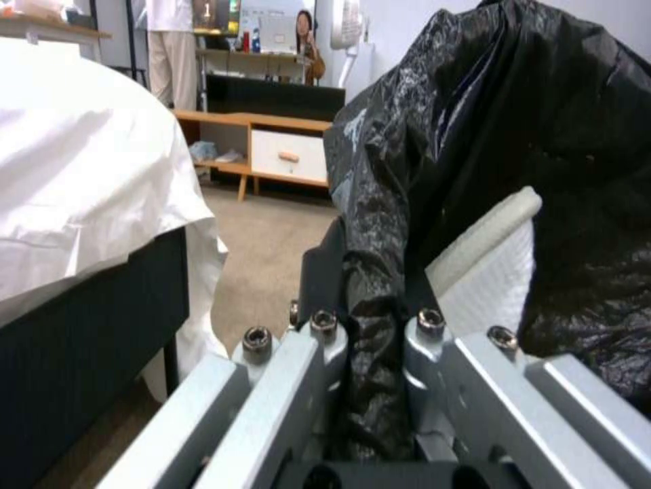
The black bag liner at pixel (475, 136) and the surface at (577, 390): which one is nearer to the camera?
surface at (577, 390)
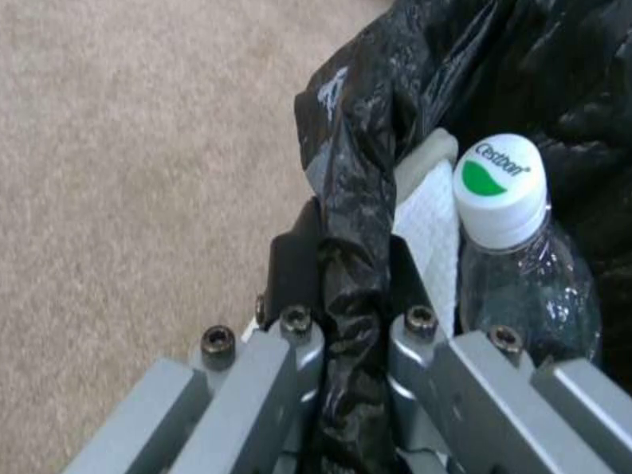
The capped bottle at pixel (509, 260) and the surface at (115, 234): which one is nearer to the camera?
capped bottle at pixel (509, 260)
